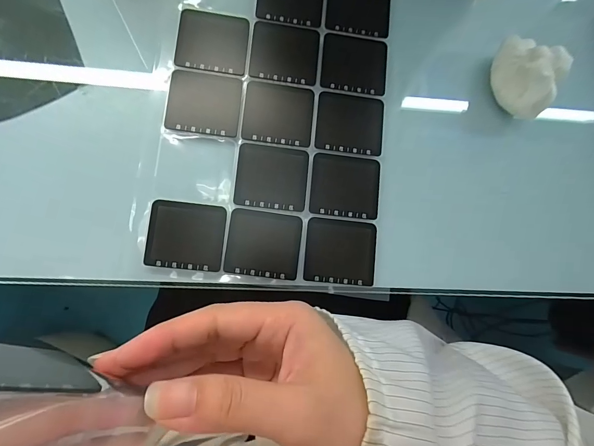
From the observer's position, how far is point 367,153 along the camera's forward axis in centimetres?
27.8

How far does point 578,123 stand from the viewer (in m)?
0.38

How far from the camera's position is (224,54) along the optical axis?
27.1cm

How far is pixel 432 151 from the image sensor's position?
56.6cm

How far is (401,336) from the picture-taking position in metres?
0.22

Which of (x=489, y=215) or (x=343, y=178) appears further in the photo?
(x=489, y=215)

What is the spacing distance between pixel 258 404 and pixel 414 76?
56.9 centimetres

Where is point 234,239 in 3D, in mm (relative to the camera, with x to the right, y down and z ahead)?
(-48, 12, 255)

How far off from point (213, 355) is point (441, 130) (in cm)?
50.8

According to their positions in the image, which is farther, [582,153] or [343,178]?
[582,153]

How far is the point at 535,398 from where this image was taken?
0.881 feet

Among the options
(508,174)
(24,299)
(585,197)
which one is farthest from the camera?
(24,299)

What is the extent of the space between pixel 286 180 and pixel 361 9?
0.541 feet

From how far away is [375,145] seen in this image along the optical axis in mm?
278

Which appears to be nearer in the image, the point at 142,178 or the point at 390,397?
the point at 390,397

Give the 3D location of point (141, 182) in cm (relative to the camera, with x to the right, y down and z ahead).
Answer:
(-11.8, -3.1, 25.2)

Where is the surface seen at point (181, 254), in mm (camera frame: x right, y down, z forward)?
(-87, 23, 248)

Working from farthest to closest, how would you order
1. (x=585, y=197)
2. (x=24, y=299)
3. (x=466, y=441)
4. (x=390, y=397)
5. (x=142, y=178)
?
(x=24, y=299), (x=585, y=197), (x=142, y=178), (x=466, y=441), (x=390, y=397)

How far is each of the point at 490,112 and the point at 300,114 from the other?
345mm

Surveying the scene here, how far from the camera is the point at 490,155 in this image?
0.49 metres

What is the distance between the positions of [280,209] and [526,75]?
22.1cm

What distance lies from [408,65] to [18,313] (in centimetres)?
87.6

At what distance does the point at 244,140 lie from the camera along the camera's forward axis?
0.867 feet
